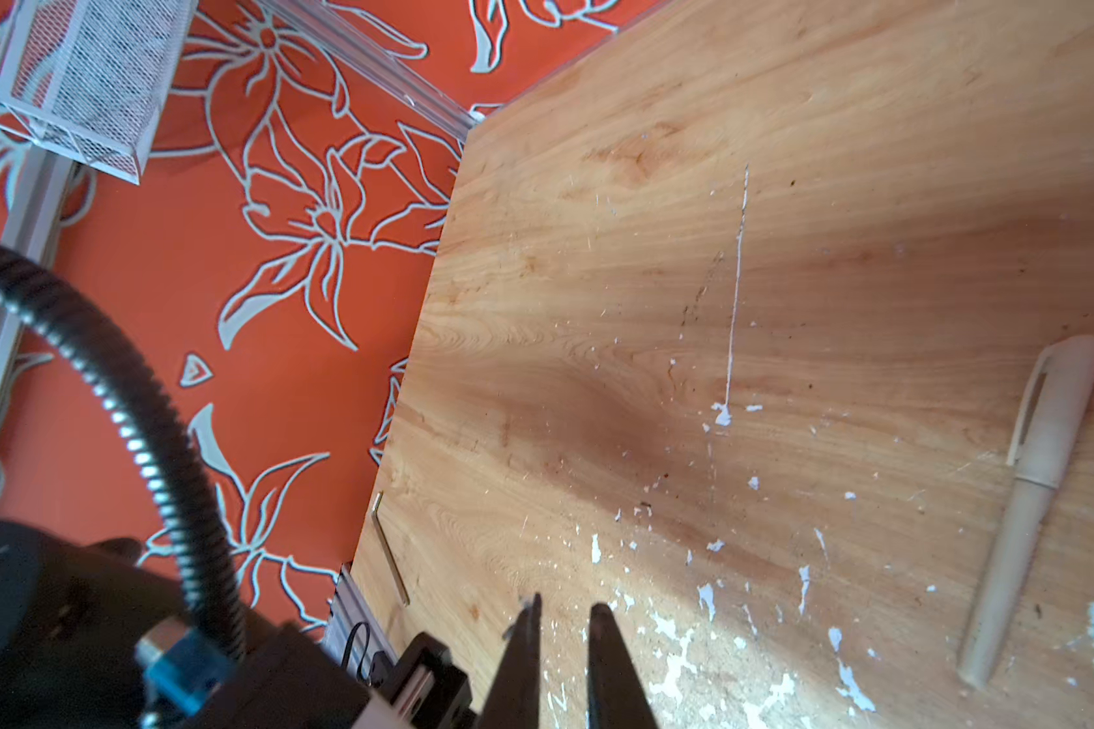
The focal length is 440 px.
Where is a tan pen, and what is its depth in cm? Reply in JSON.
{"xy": [1055, 395], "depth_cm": 17.8}
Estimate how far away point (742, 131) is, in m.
0.330
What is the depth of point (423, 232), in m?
0.763
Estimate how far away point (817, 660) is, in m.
0.222
